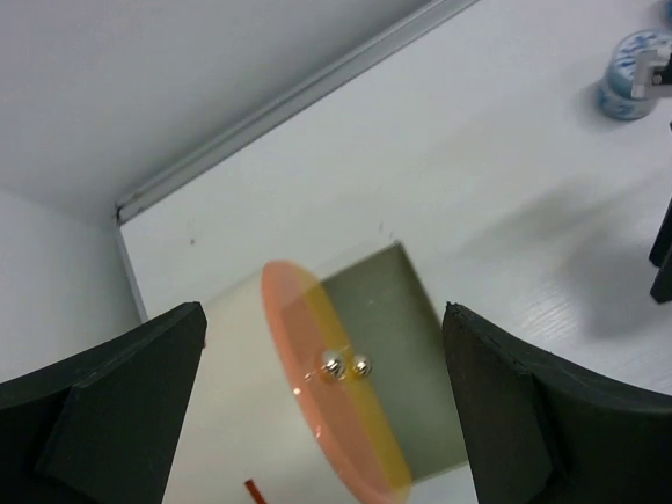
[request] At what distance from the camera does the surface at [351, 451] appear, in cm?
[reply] 30.7 cm
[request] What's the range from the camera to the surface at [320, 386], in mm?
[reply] 317 mm
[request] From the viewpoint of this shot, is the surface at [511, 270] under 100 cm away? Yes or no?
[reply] yes
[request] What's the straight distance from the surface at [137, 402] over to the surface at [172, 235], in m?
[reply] 0.596 m
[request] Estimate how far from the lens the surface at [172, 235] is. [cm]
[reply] 66.4 cm
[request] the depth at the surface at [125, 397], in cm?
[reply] 9.7 cm
